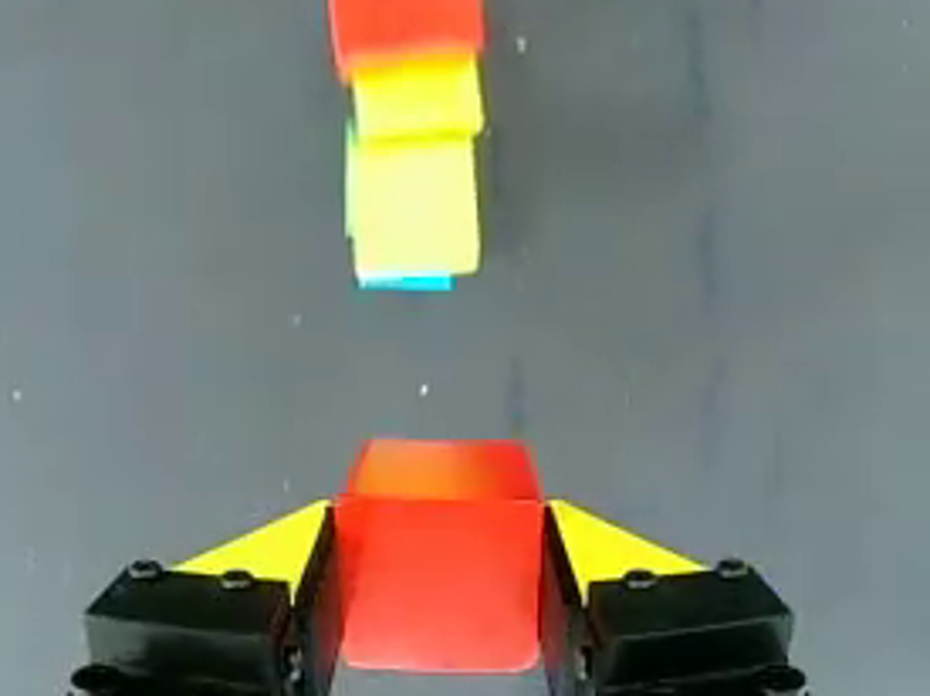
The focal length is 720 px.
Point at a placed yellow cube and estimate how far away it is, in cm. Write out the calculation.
Location: (410, 99)
Opposite edges: (353, 101), (481, 95)
Size in the image = sqrt((481 - 353)^2 + (101 - 95)^2) = 128 px
Real size: about 3.1 cm
Depth = focal length * real size / size in the image = 720 * 3.1 / 128 = 17.4 cm
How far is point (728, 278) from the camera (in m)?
0.276
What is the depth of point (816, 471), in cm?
28.7
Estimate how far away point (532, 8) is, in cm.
26.0
